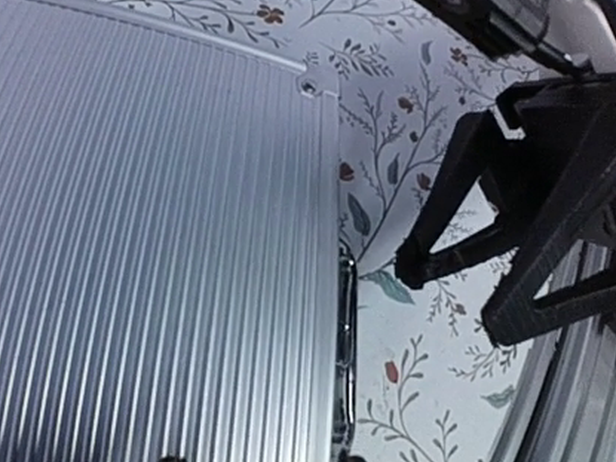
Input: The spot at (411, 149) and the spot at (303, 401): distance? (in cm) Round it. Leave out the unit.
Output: 20
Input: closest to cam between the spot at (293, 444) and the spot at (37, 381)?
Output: spot at (37, 381)
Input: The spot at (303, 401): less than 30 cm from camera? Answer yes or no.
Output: Yes
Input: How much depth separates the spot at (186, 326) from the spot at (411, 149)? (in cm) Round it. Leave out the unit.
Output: 16
